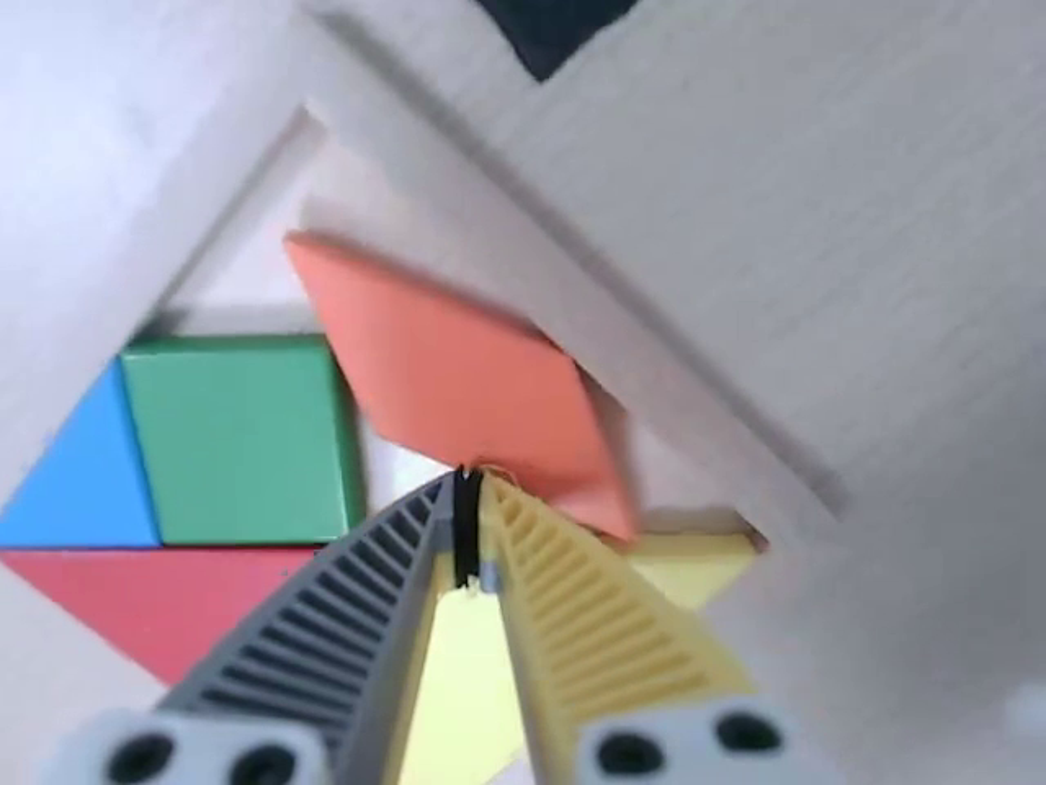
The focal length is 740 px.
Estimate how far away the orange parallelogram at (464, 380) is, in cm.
12.6
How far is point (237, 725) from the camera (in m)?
0.073
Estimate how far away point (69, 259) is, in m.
0.125
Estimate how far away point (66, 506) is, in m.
0.132
